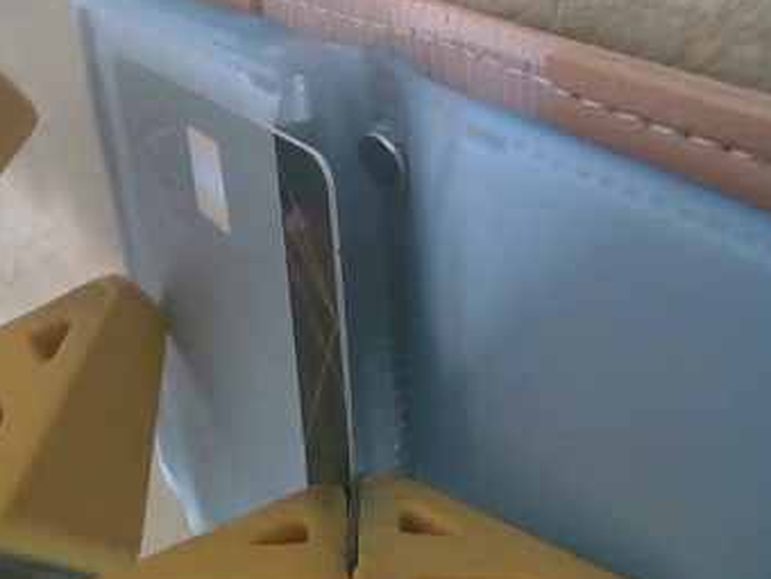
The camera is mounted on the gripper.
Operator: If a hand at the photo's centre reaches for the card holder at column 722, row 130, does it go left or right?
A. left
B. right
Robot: B.
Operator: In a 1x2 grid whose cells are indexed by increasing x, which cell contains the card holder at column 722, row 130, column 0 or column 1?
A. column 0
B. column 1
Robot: B.
